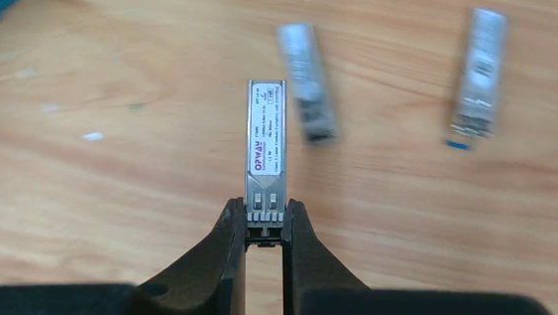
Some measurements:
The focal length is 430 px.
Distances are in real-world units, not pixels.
How far does the point at (396, 75) sit from the point at (160, 86)? Roughly is fine. Answer: Around 110 mm.
what is distance of the point at (160, 86) to the camera
Roughly is fine. Answer: Around 203 mm.
What distance separates the point at (110, 156) from the camera? Roughly is fine. Answer: Around 205 mm.
Camera-to-point at (45, 231) range? Roughly is fine. Answer: Around 209 mm.
